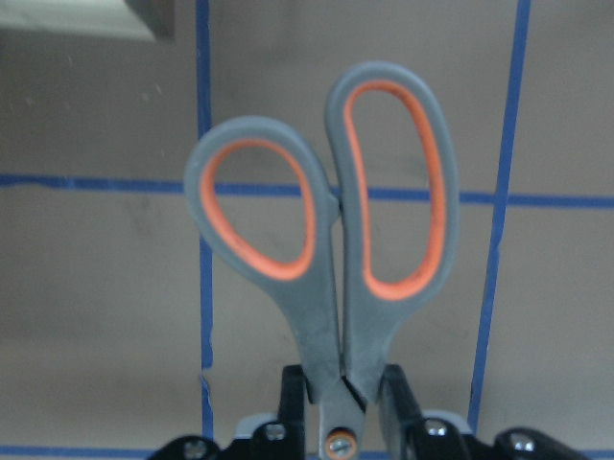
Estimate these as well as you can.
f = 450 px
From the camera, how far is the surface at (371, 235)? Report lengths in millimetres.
365 mm
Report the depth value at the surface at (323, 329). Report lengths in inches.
5.5 in
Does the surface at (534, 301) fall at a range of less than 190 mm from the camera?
no
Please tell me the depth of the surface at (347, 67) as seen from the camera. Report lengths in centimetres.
33.6 cm
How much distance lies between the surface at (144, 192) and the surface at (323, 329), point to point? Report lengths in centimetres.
25.7 cm
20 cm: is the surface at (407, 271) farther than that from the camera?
yes
